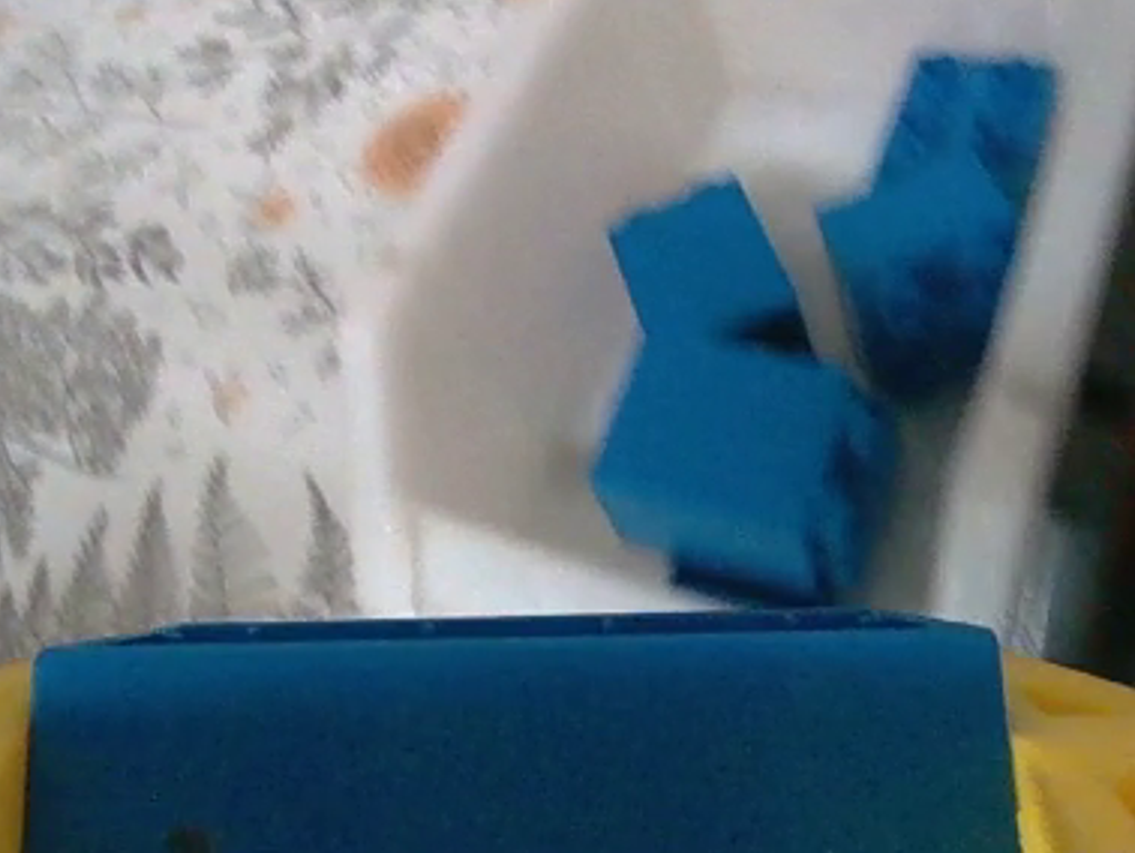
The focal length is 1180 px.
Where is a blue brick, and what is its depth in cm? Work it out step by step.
Pixel: (743, 467)
Endpoints: (612, 420), (880, 509)
Apparent size = sqrt((880 - 612)**2 + (509 - 420)**2) = 282 px
True size ~ 4.8 cm
Depth = focal length * true size / apparent size = 1180 * 4.8 / 282 = 20.1 cm
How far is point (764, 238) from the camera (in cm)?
24.7
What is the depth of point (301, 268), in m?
0.347
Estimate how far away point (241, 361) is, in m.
0.333
